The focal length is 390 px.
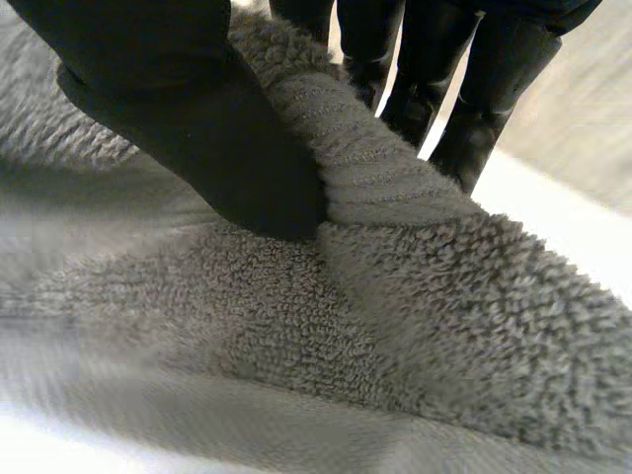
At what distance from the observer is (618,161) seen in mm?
530

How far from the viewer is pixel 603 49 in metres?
0.514
